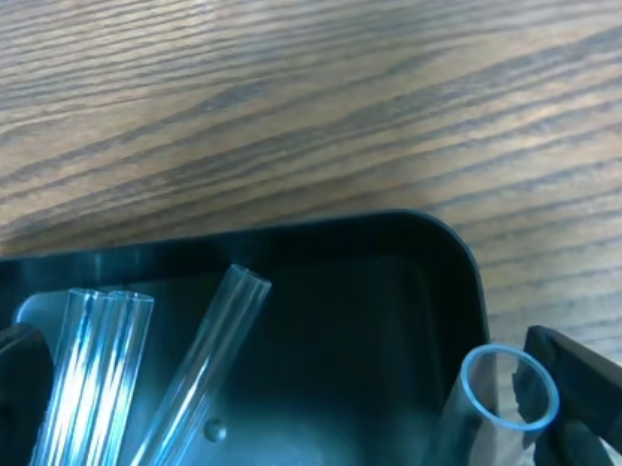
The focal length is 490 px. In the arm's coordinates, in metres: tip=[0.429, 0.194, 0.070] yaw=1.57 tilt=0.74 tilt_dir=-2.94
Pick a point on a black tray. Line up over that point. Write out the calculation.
Black tray: pixel (300, 269)
Spot straight below the gripper: (323, 342)
Error right in the picture ≈ -0.008 m
Error up in the picture ≈ 0.026 m
Picture right, in the arm's axes = (cos(yaw), sin(yaw)) = (cos(1.57), sin(1.57)) = (0.001, 1.000)
Picture up, in the arm's axes = (-sin(yaw), cos(yaw)) = (-1.000, 0.001)
Move = error right * picture right + error up * picture up = -0.008 * (0.001, 1.000) + 0.026 * (-1.000, 0.001) = (-0.026, -0.008) m
Goal = tip + move = (0.429, 0.194) + (-0.026, -0.008) = (0.403, 0.186) m
Length of the move = sqrt((-0.026)^2 + (-0.008)^2) = 0.027 m
Lined up before the move (within 0.02 m)? 0.027 >= 0.02, so no
